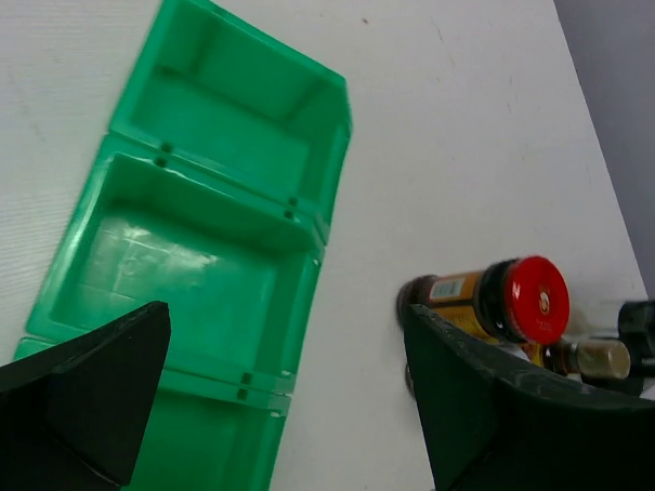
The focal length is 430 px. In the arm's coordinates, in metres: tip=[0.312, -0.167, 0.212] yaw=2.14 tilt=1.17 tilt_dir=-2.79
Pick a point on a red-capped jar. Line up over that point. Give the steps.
Red-capped jar: at (514, 302)
Spot straight below the gripper: (173, 338)
Offset right in the image ≈ 0.209 m
Offset up in the image ≈ 0.026 m
Image right, in the arm's axes = (cos(yaw), sin(yaw)) = (cos(2.14), sin(2.14)) = (-0.539, 0.842)
Image up, in the arm's axes = (-sin(yaw), cos(yaw)) = (-0.842, -0.539)
Move = offset right · image right + offset up · image up = 0.209 · (-0.539, 0.842) + 0.026 · (-0.842, -0.539) = (-0.135, 0.162) m
New position = tip + move = (0.312, -0.167) + (-0.135, 0.162) = (0.177, -0.005) m
Length of the move = √((-0.135)² + 0.162²) = 0.211 m
Lined up before the move (within 0.02 m)? 0.211 ≥ 0.02, so no
